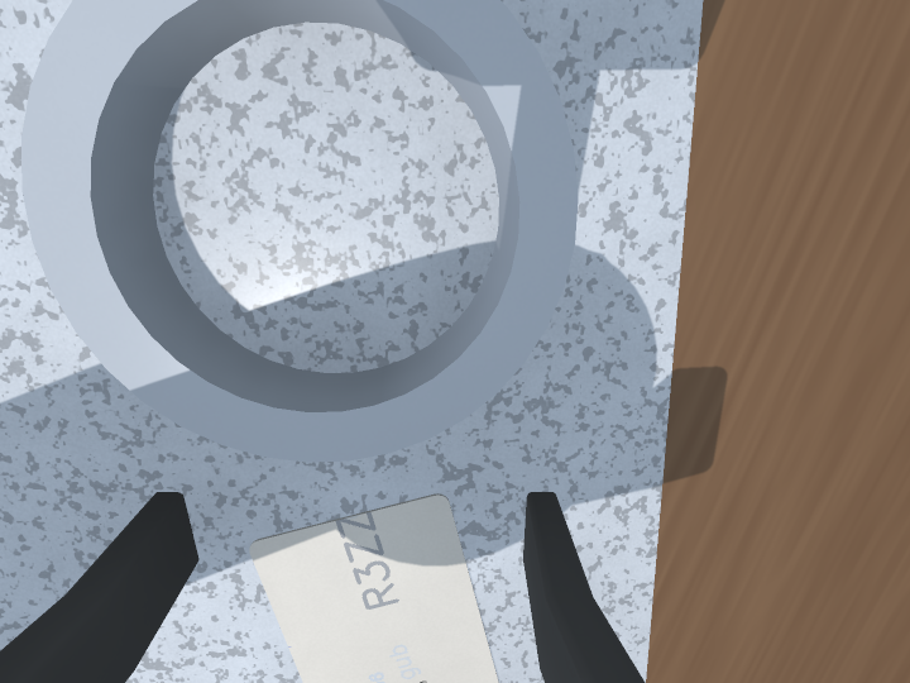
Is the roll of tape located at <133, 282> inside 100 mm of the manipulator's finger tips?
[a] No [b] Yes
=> b
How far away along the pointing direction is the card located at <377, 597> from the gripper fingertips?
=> 8 mm
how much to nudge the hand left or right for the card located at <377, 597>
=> 2 mm right
